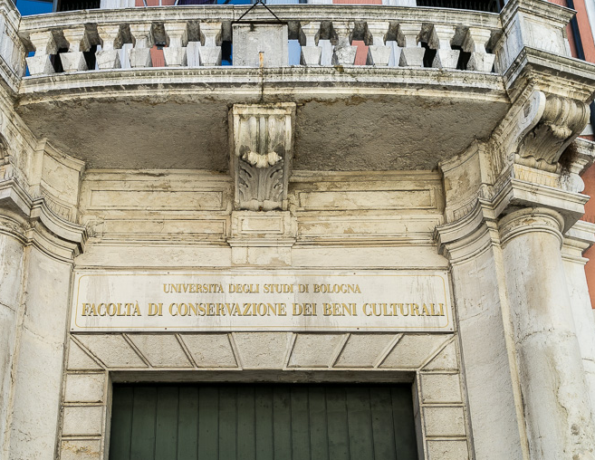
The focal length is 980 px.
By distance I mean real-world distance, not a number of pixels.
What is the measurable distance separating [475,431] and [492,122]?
8.14 feet

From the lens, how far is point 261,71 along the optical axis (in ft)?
24.8

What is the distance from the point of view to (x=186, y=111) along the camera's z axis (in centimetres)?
775

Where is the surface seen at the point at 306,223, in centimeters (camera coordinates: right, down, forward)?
(8, -6, 848)

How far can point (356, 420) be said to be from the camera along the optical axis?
811 centimetres

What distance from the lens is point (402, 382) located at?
8.21 metres

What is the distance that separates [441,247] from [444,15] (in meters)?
1.95

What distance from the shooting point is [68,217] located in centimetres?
819

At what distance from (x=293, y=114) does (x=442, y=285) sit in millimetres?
1917

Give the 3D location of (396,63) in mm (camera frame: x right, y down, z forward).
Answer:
(891, -1502, 8835)

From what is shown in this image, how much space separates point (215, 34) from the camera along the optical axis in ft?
26.5

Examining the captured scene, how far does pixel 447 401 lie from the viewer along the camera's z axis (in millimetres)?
7798

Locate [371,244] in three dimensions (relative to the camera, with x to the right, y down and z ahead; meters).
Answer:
(0.64, 0.12, 8.42)

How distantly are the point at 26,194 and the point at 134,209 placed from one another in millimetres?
1036

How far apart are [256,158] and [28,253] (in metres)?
1.99

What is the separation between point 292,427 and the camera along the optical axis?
8.08 metres

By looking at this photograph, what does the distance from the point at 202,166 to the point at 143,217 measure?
0.68 m

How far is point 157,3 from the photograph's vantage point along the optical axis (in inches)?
381
